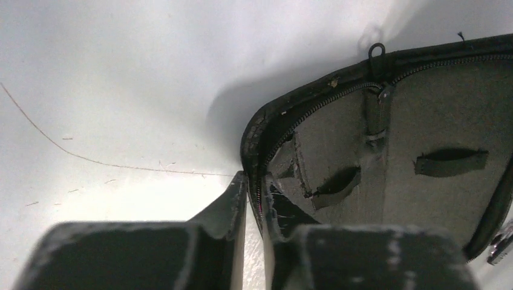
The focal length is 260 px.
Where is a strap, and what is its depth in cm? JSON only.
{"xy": [449, 162], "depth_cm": 19.1}
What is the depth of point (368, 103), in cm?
16.0
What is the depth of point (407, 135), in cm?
17.7
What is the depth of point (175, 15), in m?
0.109
